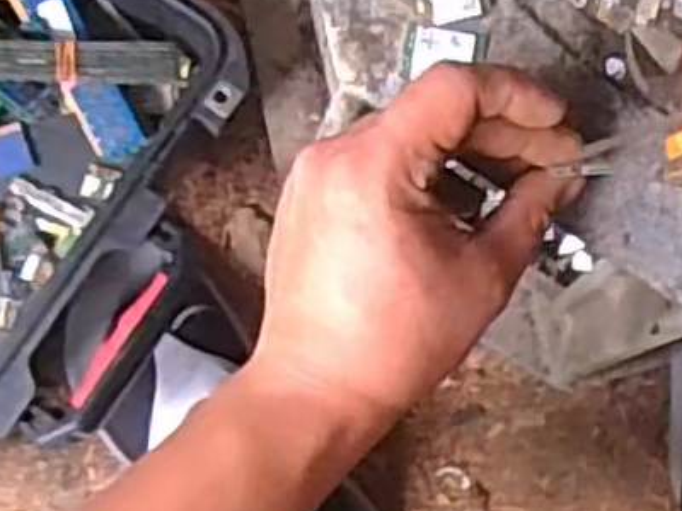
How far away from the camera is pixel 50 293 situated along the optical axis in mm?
655

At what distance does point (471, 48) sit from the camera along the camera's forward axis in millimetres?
389

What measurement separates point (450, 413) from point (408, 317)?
444mm

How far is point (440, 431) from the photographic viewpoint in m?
0.763

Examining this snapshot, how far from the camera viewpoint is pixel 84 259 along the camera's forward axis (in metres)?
0.657

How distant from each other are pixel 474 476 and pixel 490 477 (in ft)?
0.034

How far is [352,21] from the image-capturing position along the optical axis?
1.291 feet

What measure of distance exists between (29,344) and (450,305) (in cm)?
37.2

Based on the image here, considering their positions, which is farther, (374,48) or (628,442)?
(628,442)

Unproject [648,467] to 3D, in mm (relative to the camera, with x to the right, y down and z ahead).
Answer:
(206, 142, 738)

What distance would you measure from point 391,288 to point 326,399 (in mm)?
37

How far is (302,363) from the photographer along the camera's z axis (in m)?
0.342

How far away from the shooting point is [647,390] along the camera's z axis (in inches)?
29.00

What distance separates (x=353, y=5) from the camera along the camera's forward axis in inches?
15.47

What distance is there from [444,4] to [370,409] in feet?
0.478

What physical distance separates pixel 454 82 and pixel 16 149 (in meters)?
0.475

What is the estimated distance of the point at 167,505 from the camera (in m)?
0.314

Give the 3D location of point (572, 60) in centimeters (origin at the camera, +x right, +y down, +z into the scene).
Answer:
(8.4, -7.1, 39.2)

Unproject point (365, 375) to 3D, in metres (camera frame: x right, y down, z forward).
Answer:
(0.008, 0.035, 0.335)
